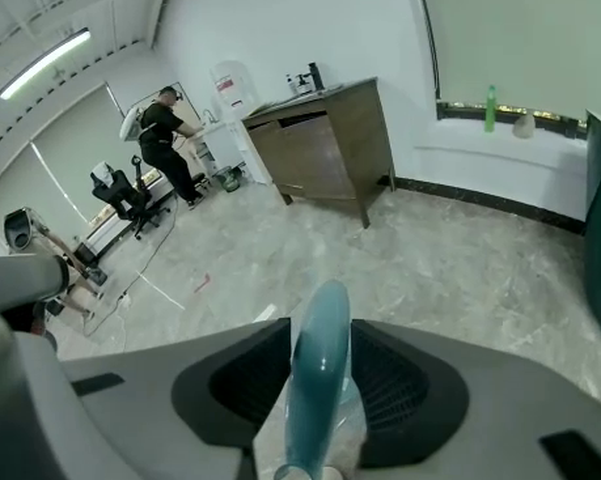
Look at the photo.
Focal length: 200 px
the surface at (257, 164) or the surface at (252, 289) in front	surface at (252, 289)
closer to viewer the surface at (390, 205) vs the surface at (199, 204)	surface at (390, 205)
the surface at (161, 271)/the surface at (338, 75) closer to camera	surface at (338, 75)
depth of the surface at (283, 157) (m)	1.26
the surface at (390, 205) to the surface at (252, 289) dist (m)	1.05
